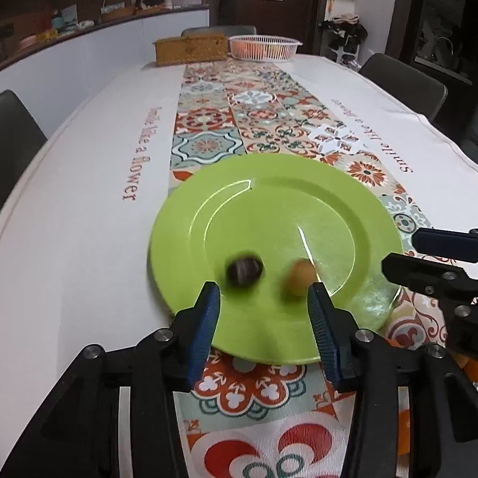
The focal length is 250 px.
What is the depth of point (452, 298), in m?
0.088
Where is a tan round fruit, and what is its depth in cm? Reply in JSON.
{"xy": [301, 274], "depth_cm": 17.9}
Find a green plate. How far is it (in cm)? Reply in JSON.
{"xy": [275, 213], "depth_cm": 23.9}
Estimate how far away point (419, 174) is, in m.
0.325
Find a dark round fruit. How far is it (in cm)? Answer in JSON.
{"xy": [244, 270], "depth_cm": 17.4}
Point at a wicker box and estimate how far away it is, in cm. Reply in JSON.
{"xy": [191, 50], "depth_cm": 67.3}
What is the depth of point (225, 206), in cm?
24.0
